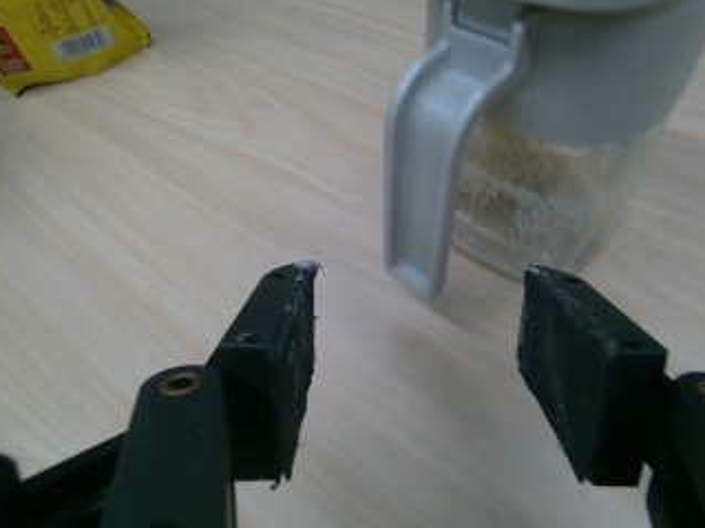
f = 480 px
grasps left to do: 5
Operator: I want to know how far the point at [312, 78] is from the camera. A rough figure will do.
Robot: 11in.
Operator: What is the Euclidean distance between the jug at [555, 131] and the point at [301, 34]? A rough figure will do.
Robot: 10in.
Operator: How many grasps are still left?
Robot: 5 grasps
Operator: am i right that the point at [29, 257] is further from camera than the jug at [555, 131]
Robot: Yes.
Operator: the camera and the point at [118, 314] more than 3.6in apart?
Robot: Yes.
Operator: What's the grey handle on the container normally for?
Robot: Holding and lifting the container
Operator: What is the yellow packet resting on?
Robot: The yellow packet is on the pale wood-grain surface.
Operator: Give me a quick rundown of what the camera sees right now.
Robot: Two black gripper fingers are open above a pale wood-grain surface. Beyond them is a clear container with a grey top and handle, holding some light brown contents. Part of a yellow packet with a barcode shows in the top left corner.
